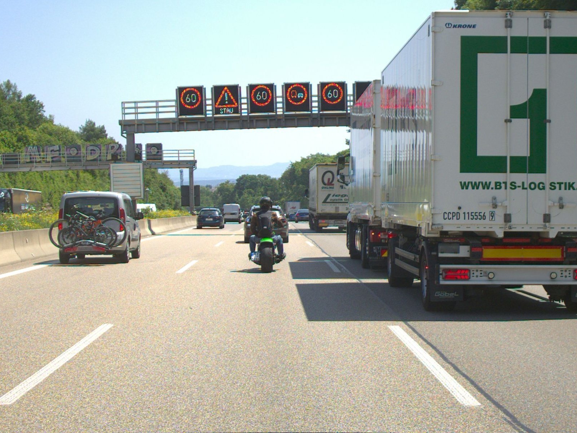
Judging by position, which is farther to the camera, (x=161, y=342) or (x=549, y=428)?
(x=161, y=342)

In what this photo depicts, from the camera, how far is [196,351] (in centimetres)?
1232

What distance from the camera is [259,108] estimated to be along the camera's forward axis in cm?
6612

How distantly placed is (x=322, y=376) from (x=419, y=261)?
10653 mm

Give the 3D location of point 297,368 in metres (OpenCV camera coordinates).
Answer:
(0.08, 1.36, 11.12)

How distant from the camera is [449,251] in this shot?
16409 mm

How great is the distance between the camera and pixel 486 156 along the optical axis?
15.6 metres

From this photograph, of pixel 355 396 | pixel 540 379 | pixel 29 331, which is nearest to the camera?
pixel 355 396

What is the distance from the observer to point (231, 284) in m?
22.3

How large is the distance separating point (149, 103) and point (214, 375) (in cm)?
5753

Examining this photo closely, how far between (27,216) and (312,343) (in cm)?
2357

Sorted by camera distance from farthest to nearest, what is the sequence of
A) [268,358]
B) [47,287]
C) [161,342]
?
[47,287] > [161,342] > [268,358]

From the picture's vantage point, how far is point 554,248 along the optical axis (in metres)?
15.9

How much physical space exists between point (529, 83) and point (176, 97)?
172 feet

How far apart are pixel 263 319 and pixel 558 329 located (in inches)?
144

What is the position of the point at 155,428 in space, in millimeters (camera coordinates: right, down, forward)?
(-883, 1398, 8204)

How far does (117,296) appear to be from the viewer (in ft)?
63.9

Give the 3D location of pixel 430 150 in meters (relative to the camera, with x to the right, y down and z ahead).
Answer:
(2.01, -0.93, 17.57)

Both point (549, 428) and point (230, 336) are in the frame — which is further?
point (230, 336)

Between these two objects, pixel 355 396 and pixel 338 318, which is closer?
pixel 355 396

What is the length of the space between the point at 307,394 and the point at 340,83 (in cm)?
5758

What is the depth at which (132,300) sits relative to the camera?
1869cm

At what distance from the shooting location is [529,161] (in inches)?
610
